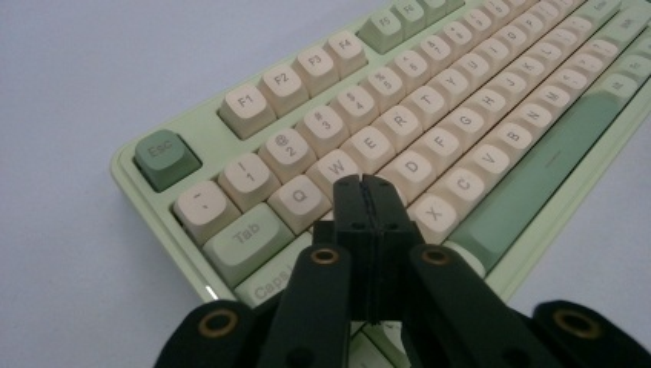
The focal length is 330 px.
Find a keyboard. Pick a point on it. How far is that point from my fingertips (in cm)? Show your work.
Where the fingertips would meet: at (354, 206), depth ≈ 11.4 cm
Keyboard: at (473, 100), depth ≈ 15.6 cm
Ahead = object depth − fingertip depth = 15.6 − 11.4 = 4.2 cm
Right of the fingertips ≈ 6.0 cm
Down from the fingertips ≈ -4.7 cm
Distance = √(ahead² + right² + down²) = √(4.2² + 6.0² + (-4.7)²) = 8.7 cm
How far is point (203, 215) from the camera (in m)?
0.114
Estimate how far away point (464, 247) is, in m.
0.120
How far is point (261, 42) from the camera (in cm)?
21.4
